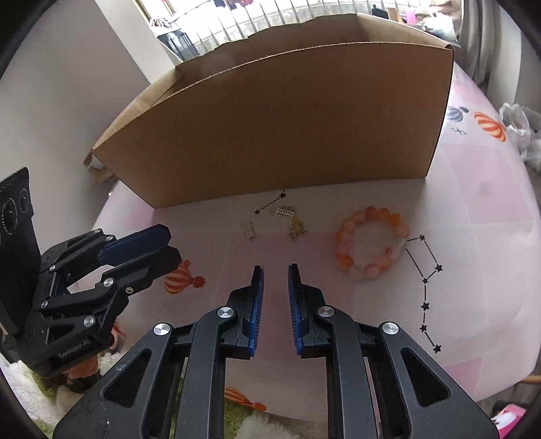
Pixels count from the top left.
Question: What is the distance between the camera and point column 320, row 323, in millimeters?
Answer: Around 74 mm.

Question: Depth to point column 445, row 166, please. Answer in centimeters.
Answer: Close to 15.3 cm.

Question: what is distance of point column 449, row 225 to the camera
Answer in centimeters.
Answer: 12.7 cm.

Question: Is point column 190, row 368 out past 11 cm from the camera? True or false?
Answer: false

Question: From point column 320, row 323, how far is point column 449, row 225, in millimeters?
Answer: roughly 142 mm

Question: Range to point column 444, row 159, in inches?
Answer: Approximately 6.2 in.

